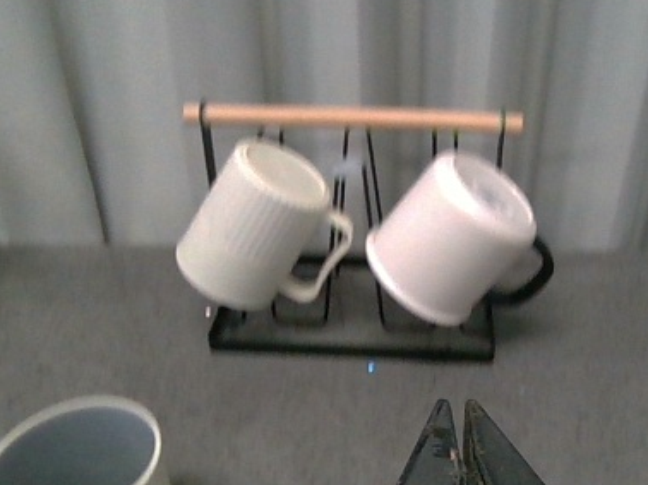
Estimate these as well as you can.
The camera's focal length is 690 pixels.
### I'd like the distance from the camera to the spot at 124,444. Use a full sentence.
The z-distance from the camera to the spot at 124,444 is 0.367 meters.

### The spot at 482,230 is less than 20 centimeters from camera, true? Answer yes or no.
no

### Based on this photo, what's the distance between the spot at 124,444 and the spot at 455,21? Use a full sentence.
The direct distance between the spot at 124,444 and the spot at 455,21 works out to 0.433 meters.

